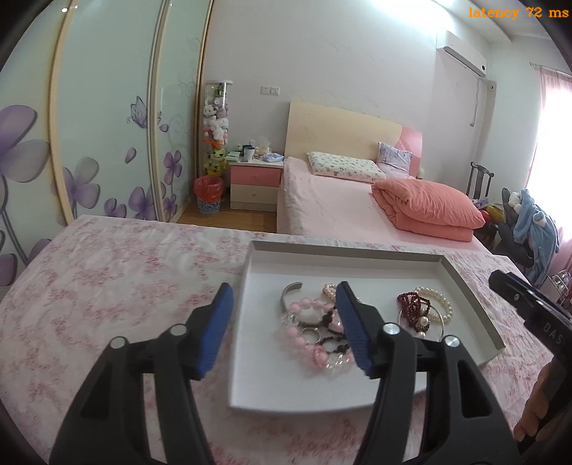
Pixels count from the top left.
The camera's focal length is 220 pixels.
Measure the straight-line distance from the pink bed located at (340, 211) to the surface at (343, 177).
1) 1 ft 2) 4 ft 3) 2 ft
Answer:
3
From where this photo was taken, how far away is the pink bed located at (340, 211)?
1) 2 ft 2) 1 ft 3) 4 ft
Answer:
3
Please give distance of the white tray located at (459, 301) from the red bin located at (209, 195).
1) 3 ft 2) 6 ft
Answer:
2
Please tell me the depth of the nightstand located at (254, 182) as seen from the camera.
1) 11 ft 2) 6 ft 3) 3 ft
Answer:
2
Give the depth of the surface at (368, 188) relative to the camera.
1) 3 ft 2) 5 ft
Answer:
2
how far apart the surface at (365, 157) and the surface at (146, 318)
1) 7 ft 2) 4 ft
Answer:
1
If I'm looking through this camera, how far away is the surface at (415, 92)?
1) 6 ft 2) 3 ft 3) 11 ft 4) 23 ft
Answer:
1
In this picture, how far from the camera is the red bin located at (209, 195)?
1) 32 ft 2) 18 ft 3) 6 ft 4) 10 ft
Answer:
3
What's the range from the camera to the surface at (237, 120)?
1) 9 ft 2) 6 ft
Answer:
2
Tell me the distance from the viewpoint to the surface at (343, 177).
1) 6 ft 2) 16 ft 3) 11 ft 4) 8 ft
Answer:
1
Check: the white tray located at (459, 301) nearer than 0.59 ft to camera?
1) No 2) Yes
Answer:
1
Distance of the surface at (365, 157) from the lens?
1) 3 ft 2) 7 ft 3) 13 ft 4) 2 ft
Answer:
2
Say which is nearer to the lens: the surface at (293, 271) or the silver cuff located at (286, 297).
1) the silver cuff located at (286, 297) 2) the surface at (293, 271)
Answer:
1
